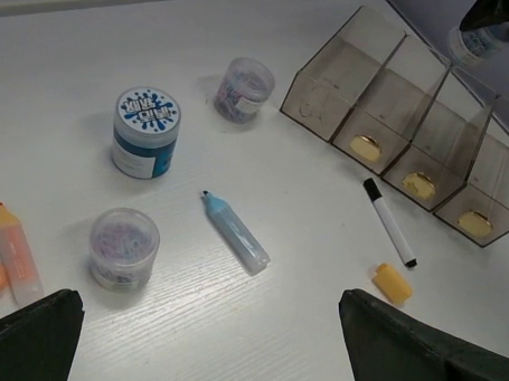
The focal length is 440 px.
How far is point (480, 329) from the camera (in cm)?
48.9
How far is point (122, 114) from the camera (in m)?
0.411
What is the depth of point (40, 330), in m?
0.120
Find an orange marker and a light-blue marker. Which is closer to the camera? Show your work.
Orange marker: at (16, 255), depth ≈ 37.5 cm
Light-blue marker: at (219, 212), depth ≈ 45.7 cm
Depths: 37.5 < 45.7
Closer: orange marker
